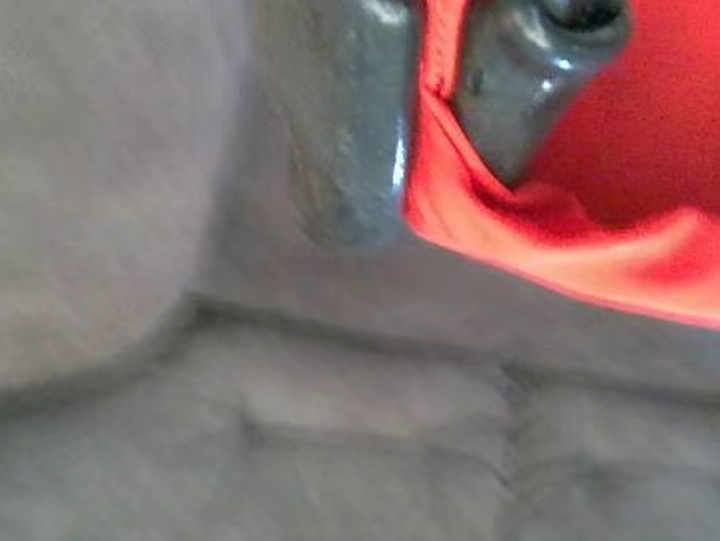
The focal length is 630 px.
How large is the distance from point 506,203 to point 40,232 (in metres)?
0.429

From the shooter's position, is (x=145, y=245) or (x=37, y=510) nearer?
(x=145, y=245)

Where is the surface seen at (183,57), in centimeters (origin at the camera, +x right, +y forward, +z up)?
(-9.7, 34.8, 11.6)

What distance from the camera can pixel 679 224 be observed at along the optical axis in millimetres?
63

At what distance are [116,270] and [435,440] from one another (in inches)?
19.15

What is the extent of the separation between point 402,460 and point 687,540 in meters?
0.487

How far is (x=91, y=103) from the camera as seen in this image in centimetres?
35.0

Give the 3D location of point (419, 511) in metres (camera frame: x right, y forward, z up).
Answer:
(0.075, 0.786, -0.305)

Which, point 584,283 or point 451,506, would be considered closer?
point 584,283

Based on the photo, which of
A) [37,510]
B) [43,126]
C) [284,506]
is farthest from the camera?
[284,506]

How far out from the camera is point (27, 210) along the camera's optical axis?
40.7cm

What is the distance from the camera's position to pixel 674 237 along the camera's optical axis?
0.063m

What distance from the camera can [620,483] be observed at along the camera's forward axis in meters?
0.900

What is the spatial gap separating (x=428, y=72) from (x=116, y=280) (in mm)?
496

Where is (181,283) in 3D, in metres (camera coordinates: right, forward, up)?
(-0.169, 0.607, -0.013)

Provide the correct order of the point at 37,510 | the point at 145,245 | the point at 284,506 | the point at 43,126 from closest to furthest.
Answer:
the point at 43,126 → the point at 145,245 → the point at 37,510 → the point at 284,506

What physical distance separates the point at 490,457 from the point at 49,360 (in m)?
0.564

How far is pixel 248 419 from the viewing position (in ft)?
2.345

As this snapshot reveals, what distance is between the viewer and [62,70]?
1.066 feet

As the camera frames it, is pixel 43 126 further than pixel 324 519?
No

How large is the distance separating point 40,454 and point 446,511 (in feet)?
1.575

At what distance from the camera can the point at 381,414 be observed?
790 millimetres

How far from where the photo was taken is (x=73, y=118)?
355mm
